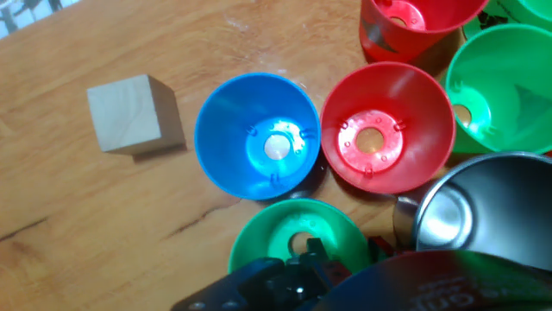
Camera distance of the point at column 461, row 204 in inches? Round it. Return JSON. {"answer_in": 12}
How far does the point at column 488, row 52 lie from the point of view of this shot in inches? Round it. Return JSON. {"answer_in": 10}
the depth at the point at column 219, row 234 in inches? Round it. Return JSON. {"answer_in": 13}
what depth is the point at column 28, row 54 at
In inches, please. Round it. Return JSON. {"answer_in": 14}
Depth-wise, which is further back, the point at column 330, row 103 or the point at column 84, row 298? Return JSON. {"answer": "point at column 84, row 298"}
